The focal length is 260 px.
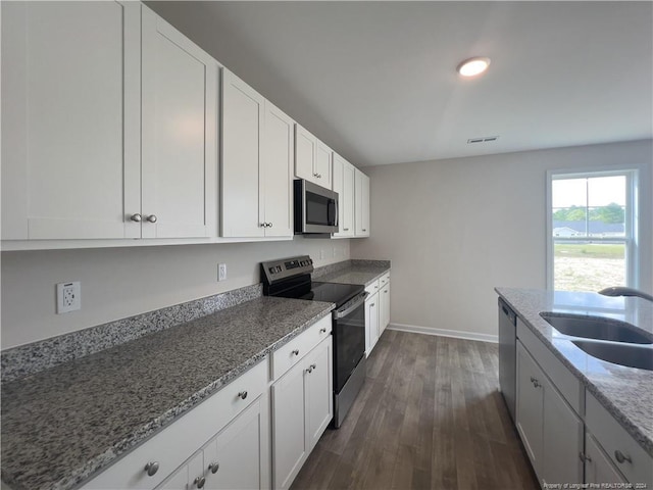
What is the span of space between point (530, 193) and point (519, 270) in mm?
987

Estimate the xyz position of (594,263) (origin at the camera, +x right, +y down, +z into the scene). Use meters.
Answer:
(3.24, 0.23, 3.19)

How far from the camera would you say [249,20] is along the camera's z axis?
1304mm

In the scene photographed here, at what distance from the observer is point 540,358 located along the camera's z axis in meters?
1.40

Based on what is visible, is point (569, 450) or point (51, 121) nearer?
point (51, 121)

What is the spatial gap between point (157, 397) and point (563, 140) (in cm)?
421

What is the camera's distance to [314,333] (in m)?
1.62

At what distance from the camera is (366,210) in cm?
394

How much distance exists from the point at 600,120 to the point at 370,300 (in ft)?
9.09

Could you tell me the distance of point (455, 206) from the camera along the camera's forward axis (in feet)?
12.1

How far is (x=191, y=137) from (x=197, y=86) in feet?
0.81

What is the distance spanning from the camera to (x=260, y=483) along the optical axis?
3.83 ft

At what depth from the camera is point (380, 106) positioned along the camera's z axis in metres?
2.18

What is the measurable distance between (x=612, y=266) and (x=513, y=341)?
243 cm

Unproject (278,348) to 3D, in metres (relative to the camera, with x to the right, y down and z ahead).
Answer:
(-0.23, 0.50, 1.26)

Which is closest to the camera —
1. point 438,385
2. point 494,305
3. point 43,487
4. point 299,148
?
point 43,487

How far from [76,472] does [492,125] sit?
3363 millimetres

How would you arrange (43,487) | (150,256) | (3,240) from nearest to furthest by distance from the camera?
(43,487) < (3,240) < (150,256)

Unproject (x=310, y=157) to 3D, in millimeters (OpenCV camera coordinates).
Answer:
(-136, -750, 2266)

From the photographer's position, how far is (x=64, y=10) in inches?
31.0

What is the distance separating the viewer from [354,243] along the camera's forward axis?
168 inches

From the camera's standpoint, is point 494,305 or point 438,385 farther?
point 494,305

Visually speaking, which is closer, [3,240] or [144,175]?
[3,240]
